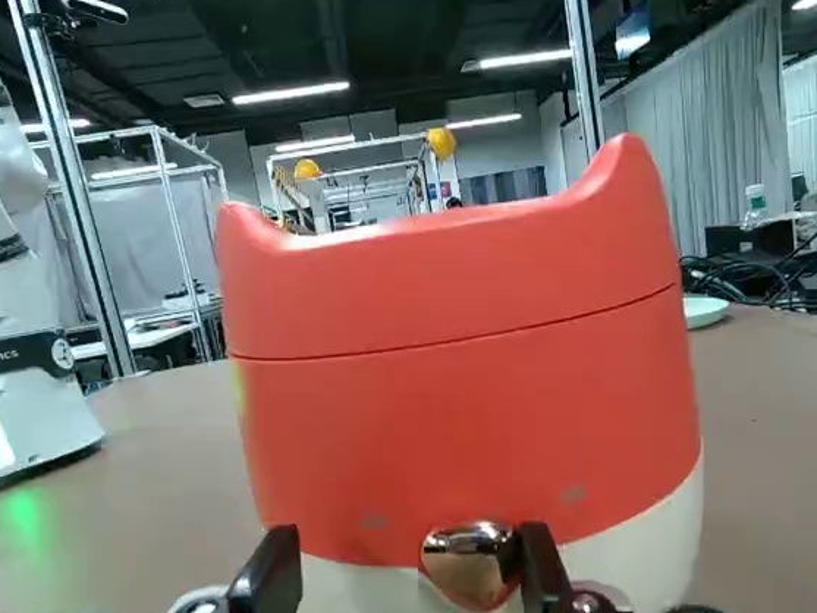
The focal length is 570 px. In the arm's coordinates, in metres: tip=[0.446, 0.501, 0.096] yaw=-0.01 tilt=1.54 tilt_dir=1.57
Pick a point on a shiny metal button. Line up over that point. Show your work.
Shiny metal button: at (470, 559)
Going straight down, the gripper lands at: (412, 544)
Gap right in the image ≈ 0.015 m
Gap up in the image ≈ -0.005 m
Image right, in the arm's axes = (cos(yaw), sin(yaw)) = (cos(-0.01), sin(-0.01)) = (1.000, -0.010)
Image up, in the arm's axes = (-sin(yaw), cos(yaw)) = (0.010, 1.000)
Move = gap right × image right + gap up × image up = 0.015 × (1.000, -0.010) + (-0.005) × (0.010, 1.000) = (0.015, -0.005) m
Target = tip + move = (0.446, 0.501) + (0.015, -0.005) = (0.461, 0.496) m
Length of the move = √(0.015² + (-0.005)²) = 0.016 m
Lined up already (within 0.02 m)? 0.016 < 0.02, so yes
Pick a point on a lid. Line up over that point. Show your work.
Lid: at (458, 270)
Going straight down, the gripper lands at: (412, 544)
Gap right in the image ≈ 0.024 m
Gap up in the image ≈ -0.002 m
Image right, in the arm's axes = (cos(yaw), sin(yaw)) = (cos(-0.01), sin(-0.01)) = (1.000, -0.010)
Image up, in the arm's axes = (-sin(yaw), cos(yaw)) = (0.010, 1.000)
Move = gap right × image right + gap up × image up = 0.024 × (1.000, -0.010) + (-0.002) × (0.010, 1.000) = (0.024, -0.002) m
Target = tip + move = (0.446, 0.501) + (0.024, -0.002) = (0.470, 0.499) m
Length of the move = √(0.024² + (-0.002)²) = 0.024 m
Lined up already (within 0.02 m)? 0.024 ≥ 0.02, so no
